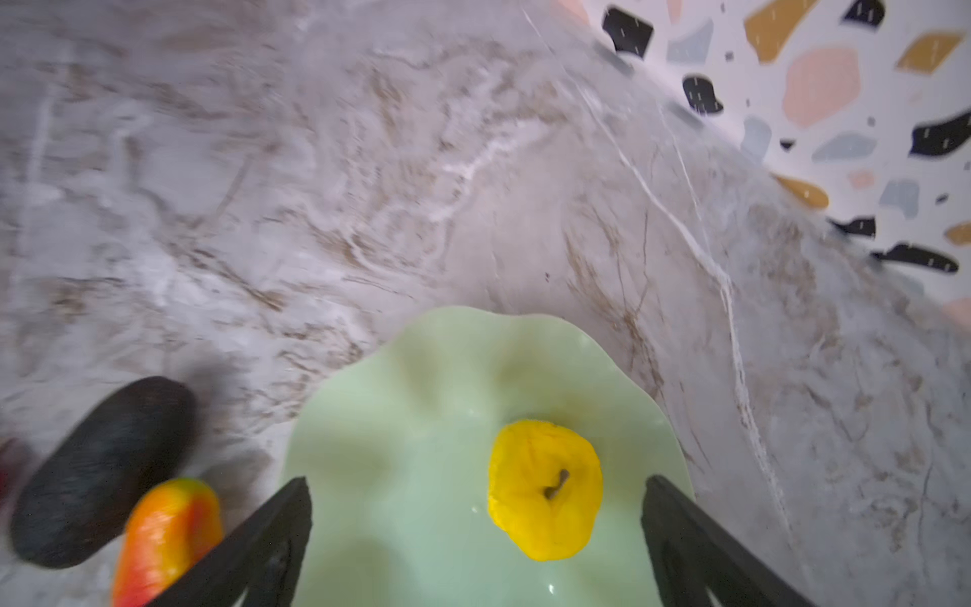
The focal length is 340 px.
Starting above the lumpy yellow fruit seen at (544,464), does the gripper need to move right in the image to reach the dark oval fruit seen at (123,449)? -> no
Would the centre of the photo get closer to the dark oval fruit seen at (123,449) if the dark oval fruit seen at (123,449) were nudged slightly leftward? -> no
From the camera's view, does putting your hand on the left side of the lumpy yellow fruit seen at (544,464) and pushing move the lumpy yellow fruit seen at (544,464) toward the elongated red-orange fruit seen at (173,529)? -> no
